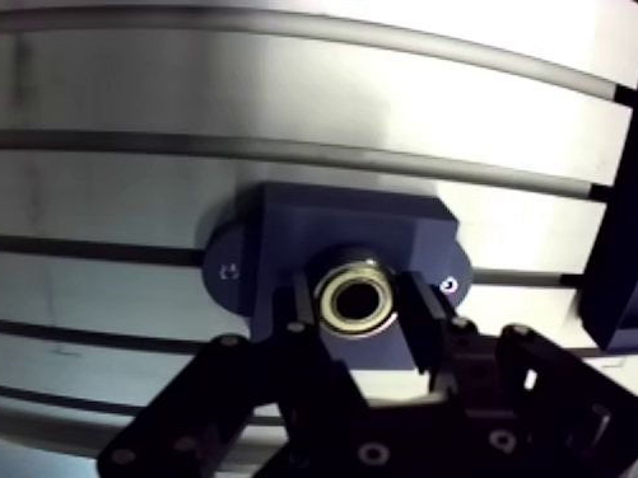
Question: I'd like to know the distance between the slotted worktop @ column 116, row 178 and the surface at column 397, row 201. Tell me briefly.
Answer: Just about 113 millimetres.

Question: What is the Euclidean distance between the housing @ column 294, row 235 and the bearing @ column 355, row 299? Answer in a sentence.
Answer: It's about 33 millimetres.

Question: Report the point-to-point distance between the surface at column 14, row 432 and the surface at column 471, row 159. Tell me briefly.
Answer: Close to 290 millimetres.

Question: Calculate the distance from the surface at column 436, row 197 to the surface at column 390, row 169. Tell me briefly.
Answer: Close to 22 millimetres.

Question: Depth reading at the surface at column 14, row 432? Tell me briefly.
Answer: Estimated at 235 millimetres.

